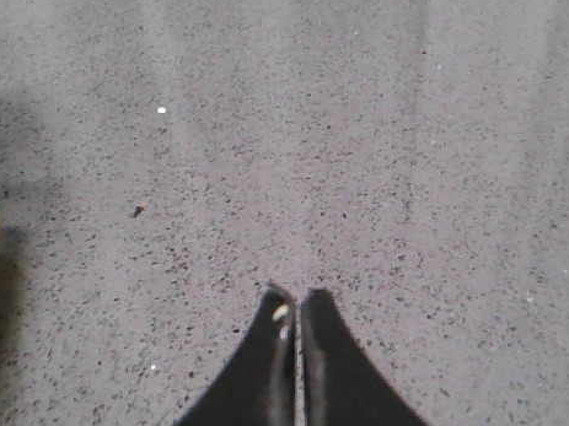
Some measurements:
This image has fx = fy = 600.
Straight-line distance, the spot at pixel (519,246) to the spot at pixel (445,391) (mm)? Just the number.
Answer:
90
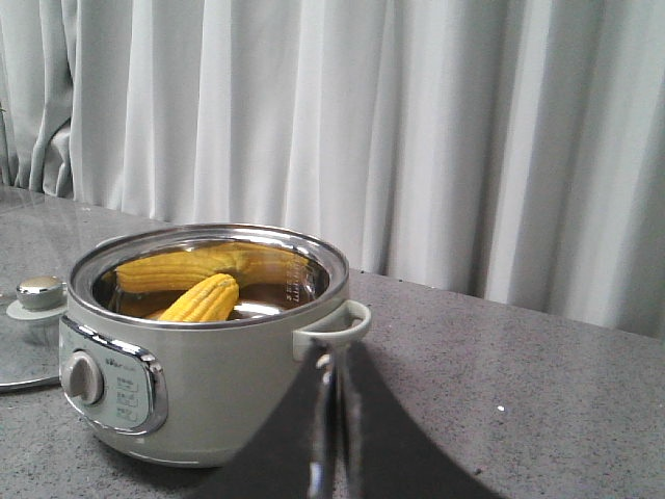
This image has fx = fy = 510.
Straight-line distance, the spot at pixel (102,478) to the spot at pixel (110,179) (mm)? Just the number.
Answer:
770
